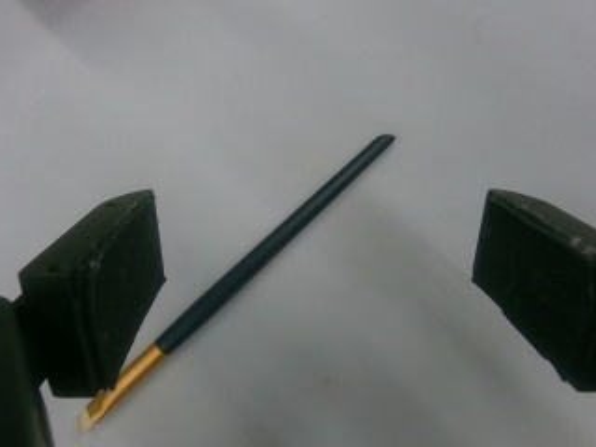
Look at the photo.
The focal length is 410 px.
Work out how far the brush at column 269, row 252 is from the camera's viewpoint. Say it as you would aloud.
Fourteen centimetres

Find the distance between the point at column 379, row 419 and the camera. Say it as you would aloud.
Fourteen centimetres

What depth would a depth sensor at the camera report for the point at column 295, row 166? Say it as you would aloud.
Fifteen centimetres

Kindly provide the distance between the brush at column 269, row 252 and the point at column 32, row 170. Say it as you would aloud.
Ten centimetres

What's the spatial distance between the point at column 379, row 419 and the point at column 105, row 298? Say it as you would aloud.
Ten centimetres

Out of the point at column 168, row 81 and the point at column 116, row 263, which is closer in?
The point at column 116, row 263

